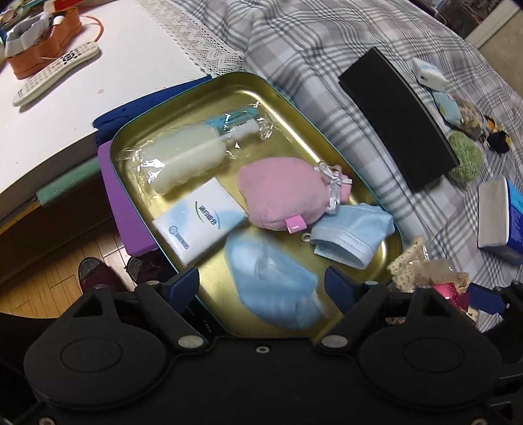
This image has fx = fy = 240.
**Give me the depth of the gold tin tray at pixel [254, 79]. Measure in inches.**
10.5 inches.

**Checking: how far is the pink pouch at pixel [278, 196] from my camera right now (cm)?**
19.9 centimetres.

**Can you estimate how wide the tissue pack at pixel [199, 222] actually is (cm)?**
6.9 centimetres.

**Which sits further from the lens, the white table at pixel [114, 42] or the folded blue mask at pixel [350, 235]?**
The white table.

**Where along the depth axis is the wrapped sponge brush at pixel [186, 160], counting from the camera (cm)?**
21.8 centimetres.

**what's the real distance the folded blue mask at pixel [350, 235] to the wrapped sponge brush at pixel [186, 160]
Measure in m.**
0.162 metres.

